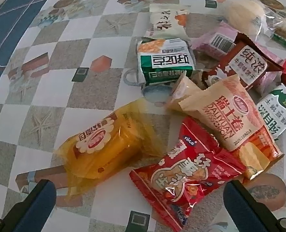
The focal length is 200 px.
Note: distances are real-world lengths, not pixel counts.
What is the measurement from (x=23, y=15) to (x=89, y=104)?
1.196ft

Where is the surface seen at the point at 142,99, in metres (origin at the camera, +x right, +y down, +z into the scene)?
(-0.001, -0.020, 0.229)

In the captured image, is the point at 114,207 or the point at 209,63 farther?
the point at 209,63

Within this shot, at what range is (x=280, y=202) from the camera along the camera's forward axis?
0.506 ft

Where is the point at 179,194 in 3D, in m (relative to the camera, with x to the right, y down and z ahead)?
(0.031, 0.065, 0.155)

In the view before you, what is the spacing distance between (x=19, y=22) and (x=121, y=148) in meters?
0.432

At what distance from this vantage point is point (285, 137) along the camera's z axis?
18.1 cm

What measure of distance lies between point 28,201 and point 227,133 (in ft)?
0.489

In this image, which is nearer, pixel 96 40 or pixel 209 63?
pixel 209 63

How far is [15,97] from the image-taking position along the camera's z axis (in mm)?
269

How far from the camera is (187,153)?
0.517 feet

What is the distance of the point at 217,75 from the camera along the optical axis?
19.2 cm

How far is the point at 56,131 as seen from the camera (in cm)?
22.9

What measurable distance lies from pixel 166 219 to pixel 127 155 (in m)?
0.070

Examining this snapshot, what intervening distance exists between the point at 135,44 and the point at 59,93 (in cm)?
12.6

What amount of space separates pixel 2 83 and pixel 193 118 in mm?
327

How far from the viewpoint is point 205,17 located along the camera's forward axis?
272mm

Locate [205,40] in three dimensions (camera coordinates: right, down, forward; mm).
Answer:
(76, -92, 221)

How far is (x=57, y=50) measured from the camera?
293 mm

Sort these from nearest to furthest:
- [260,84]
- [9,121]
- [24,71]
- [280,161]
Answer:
[280,161] → [260,84] → [9,121] → [24,71]

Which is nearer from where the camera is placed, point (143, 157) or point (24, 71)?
point (143, 157)

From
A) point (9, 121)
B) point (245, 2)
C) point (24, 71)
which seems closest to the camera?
point (245, 2)

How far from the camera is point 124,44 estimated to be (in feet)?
0.889
